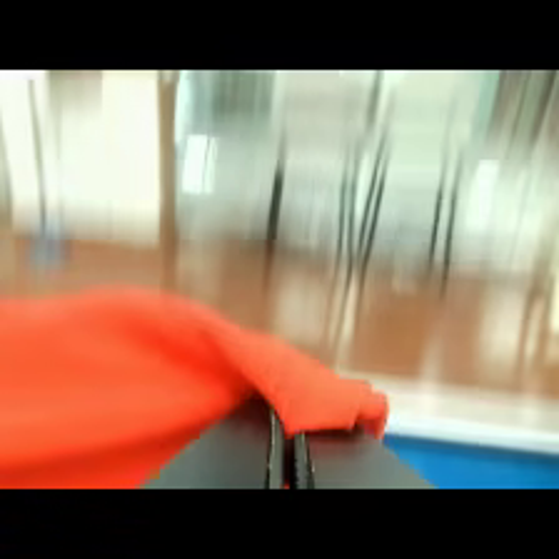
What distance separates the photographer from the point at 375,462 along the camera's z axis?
4.40 inches
